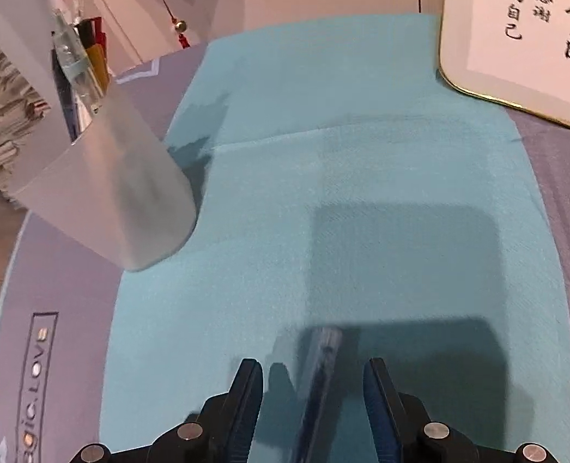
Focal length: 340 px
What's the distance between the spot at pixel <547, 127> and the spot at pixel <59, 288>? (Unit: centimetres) 36.3 centimetres
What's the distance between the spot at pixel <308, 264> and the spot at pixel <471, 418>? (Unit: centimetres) 10.5 centimetres
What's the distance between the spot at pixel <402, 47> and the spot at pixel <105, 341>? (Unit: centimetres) 30.6 centimetres
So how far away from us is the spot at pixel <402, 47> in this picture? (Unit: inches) 9.4 inches
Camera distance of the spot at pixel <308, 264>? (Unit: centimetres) 16.4 centimetres
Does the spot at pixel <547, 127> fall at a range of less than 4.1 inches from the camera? nope
